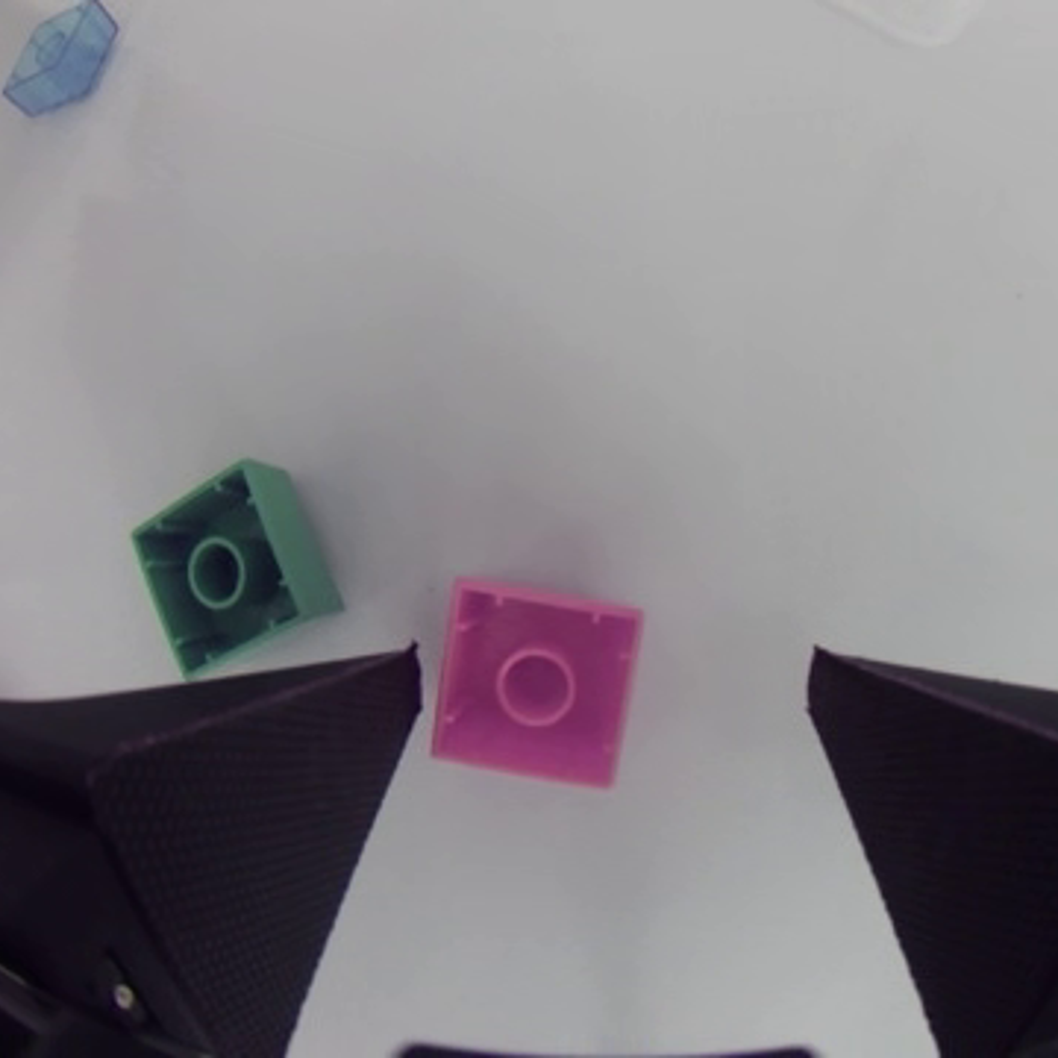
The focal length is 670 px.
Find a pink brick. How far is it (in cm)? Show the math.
Location: (542, 645)
Endpoints: (446, 667), (626, 698)
Span in the image = sqrt((626 - 446)^2 + (698 - 667)^2) = 183 px
True span ≈ 3.1 cm
Depth = focal length * true span / span in the image = 670 * 3.1 / 183 = 11.3 cm
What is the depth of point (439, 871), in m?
0.12
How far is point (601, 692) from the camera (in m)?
0.11
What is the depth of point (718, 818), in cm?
12.5
